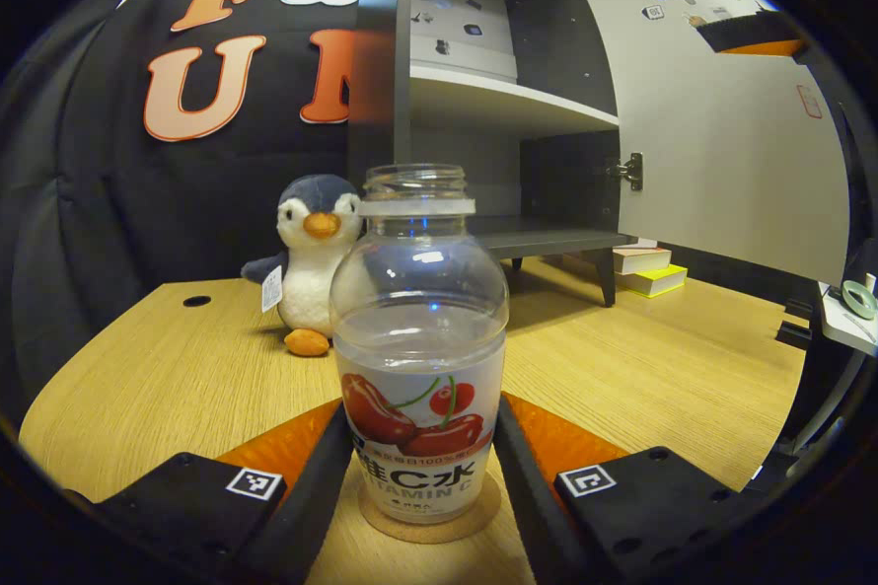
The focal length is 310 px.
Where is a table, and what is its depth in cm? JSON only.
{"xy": [184, 382], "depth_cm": 25.8}
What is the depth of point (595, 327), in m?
0.387
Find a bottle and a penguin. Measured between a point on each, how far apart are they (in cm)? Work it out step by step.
Bottle: pixel (419, 362), depth ~ 9.2 cm
Penguin: pixel (311, 258), depth ~ 34.8 cm
Gap in the image plane ~ 12.7 cm
Depth gap = 34.8 - 9.2 = 25.6 cm
Distance = sqrt(gap in the image plane**2 + depth gap**2) = sqrt(12.7**2 + 25.6**2) = 28.6 cm
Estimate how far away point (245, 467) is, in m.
0.073
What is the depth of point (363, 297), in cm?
10.1
